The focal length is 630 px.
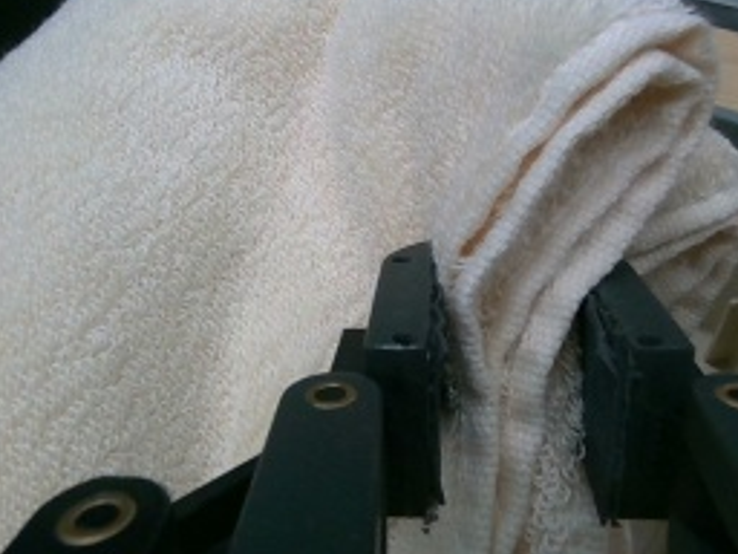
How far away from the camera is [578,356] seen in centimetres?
9.2

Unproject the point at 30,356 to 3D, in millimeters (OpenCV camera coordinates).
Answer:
(-71, 17, 144)

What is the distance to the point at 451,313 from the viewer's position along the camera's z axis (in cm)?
9.4

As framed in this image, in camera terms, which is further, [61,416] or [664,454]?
[61,416]

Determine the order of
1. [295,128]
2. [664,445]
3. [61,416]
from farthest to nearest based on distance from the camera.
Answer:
[295,128], [61,416], [664,445]

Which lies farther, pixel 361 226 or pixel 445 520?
pixel 361 226

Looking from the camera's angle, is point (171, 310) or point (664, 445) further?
point (171, 310)

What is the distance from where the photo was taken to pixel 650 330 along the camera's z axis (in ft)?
0.253

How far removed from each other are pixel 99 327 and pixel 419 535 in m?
0.088

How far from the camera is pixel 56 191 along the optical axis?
16.4cm

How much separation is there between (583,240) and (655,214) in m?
0.021

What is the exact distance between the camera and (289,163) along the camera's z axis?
0.159m

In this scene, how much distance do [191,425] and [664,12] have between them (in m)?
0.116

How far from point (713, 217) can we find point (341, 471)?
0.081m

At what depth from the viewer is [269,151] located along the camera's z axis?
0.162 m

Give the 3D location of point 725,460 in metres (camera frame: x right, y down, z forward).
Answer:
(0.036, 0.019, 0.059)

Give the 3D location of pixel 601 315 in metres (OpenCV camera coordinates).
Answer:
(0.033, 0.005, 0.085)

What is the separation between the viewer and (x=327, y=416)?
0.070m

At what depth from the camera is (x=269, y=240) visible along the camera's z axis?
154 millimetres

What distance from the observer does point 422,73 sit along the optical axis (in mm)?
126

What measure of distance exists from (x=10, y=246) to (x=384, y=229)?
92 millimetres

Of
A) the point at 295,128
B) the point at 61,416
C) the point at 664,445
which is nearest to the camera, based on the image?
the point at 664,445

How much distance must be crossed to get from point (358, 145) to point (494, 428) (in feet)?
0.254
